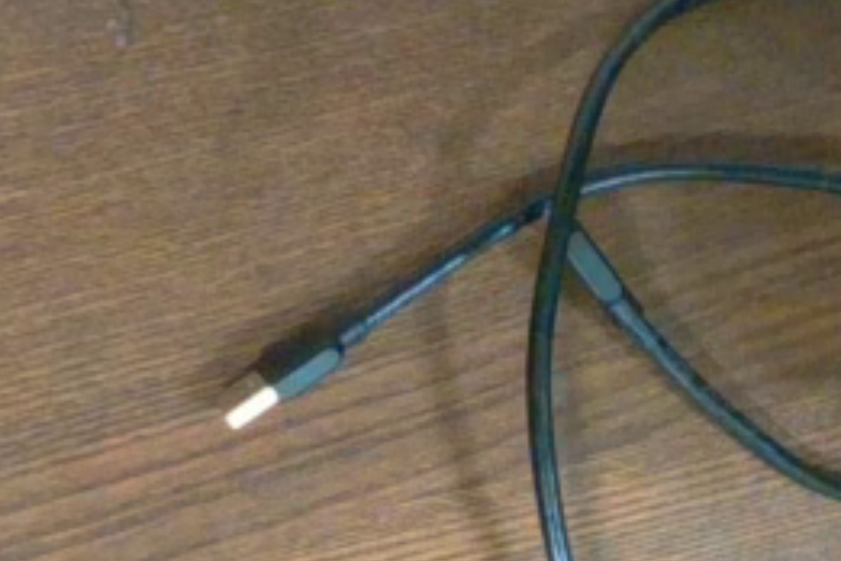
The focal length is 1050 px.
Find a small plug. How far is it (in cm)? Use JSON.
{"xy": [298, 362], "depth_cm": 25.5}
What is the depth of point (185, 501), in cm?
25.3
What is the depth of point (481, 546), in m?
0.255
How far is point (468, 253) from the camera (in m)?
0.259
